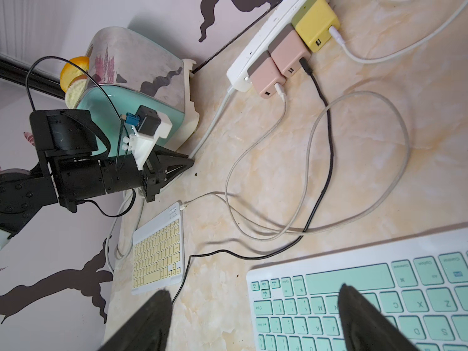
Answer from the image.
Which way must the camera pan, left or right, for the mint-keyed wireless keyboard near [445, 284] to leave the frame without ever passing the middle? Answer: left
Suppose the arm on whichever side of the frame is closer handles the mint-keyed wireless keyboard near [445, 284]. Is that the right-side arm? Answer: yes
